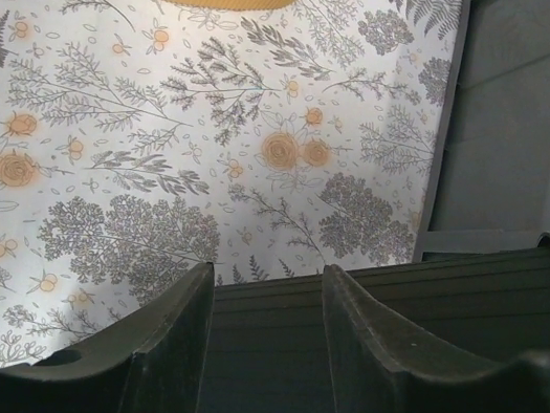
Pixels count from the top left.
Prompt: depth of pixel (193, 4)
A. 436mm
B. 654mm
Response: A. 436mm

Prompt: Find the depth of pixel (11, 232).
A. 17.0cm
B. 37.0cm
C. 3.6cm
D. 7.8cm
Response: B. 37.0cm

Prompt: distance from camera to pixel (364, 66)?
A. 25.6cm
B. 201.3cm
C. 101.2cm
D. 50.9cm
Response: D. 50.9cm

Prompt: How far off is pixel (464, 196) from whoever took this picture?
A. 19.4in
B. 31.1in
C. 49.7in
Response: A. 19.4in

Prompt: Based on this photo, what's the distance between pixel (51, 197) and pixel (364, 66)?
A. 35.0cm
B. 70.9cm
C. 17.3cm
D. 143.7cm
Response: A. 35.0cm

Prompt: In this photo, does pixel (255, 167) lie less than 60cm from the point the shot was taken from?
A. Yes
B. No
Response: A. Yes

